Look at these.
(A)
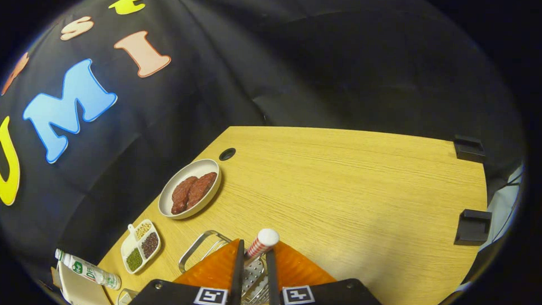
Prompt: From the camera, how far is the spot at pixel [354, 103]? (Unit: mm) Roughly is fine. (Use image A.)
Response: 666 mm.

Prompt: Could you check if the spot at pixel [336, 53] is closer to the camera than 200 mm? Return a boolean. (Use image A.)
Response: False

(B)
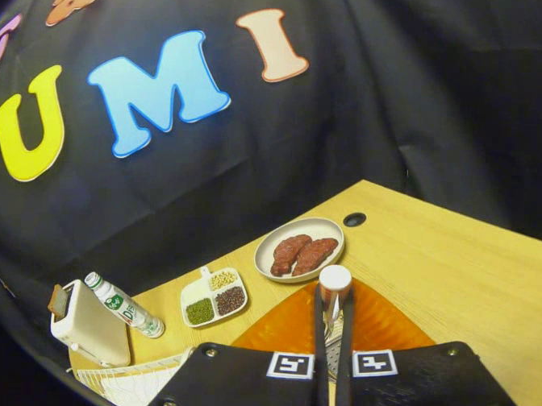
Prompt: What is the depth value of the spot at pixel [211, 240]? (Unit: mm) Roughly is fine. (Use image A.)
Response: 285 mm.

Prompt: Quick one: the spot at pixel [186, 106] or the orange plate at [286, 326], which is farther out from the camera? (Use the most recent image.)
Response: The spot at pixel [186, 106].

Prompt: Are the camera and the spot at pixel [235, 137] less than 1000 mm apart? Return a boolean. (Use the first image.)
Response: True

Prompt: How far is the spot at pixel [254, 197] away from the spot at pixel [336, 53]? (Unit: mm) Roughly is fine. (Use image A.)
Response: 625 mm.

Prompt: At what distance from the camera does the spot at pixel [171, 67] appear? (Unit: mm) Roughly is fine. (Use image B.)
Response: 626 mm.

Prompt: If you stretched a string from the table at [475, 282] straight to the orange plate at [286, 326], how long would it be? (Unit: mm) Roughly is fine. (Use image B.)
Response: 361 mm.

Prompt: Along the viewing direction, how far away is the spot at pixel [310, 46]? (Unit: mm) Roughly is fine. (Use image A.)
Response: 581 mm.

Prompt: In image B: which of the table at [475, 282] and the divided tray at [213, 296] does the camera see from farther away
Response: The divided tray.

